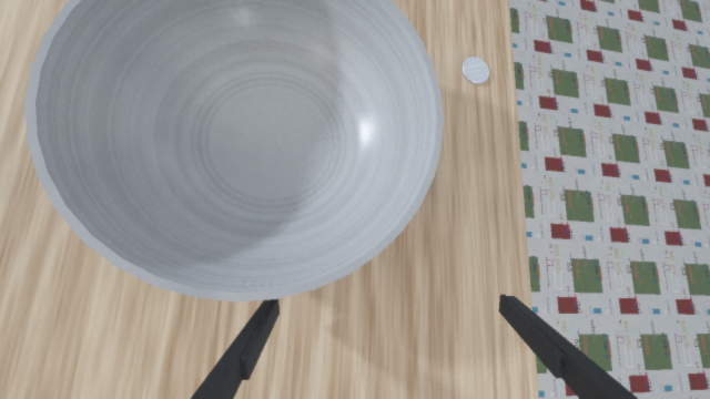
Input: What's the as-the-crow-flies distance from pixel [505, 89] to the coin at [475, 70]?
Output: 0.025 meters.
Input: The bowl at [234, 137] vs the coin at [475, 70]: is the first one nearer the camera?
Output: Yes.
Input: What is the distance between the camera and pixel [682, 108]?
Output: 1.379 meters.
